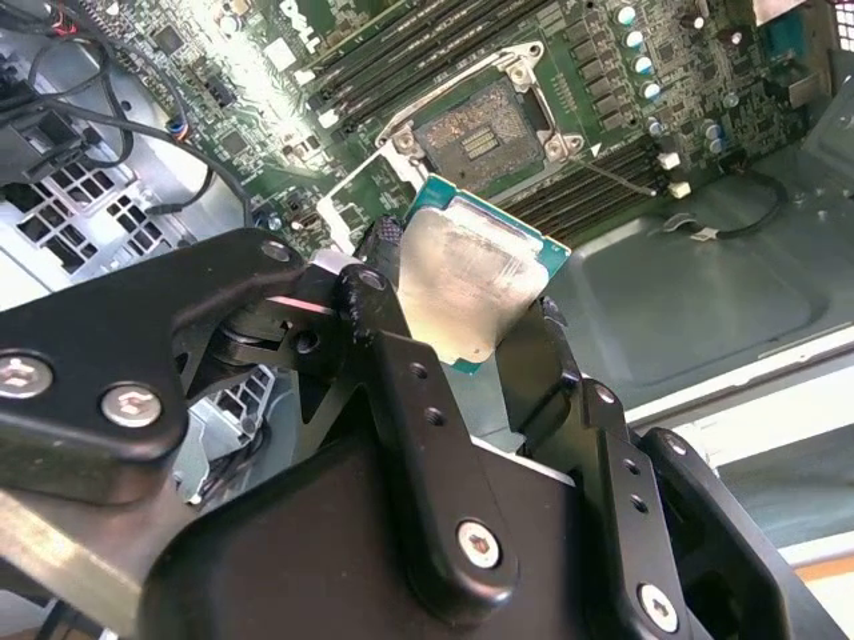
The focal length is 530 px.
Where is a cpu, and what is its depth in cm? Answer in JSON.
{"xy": [461, 283], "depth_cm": 14.2}
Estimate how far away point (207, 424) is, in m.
0.325
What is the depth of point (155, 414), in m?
0.062
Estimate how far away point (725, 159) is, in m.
0.303
